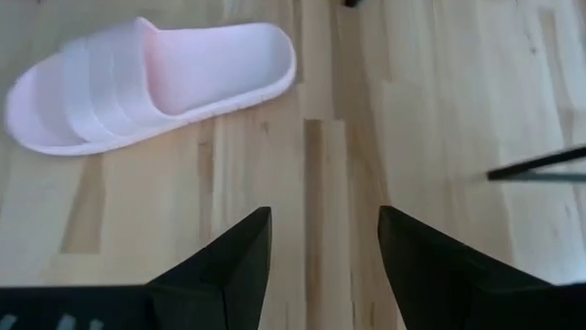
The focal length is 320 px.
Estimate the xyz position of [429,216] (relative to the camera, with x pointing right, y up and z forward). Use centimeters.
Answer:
(14.2, -5.4, 32.4)

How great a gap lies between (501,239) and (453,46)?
22.9 cm

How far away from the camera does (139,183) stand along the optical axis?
29.6 centimetres

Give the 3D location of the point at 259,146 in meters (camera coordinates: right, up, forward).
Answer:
(-0.034, 0.019, 0.319)

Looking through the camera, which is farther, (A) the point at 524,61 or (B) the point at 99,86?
(A) the point at 524,61

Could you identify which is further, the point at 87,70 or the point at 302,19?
the point at 302,19

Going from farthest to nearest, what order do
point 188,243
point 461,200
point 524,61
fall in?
point 524,61 → point 461,200 → point 188,243

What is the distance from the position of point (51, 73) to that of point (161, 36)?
101 millimetres

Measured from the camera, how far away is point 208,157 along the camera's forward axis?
31.0 cm

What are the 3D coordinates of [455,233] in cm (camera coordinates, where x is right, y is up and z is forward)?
(16.8, -7.1, 32.4)

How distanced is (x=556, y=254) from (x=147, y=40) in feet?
1.521

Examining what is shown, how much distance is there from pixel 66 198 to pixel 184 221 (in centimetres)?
10.7

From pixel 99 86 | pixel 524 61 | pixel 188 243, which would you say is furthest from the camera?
pixel 524 61

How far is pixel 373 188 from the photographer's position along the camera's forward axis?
0.324 metres

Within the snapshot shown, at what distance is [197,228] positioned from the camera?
0.294 meters

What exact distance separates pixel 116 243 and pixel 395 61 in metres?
0.344

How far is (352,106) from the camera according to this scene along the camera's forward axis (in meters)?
0.342

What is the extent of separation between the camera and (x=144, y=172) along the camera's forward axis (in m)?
0.299

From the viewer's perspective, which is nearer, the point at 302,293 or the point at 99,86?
the point at 99,86

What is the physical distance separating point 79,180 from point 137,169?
0.051m

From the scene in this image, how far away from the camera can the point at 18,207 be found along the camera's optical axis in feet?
0.914

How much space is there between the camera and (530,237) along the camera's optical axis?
33.3 centimetres

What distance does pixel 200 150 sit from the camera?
0.311 meters
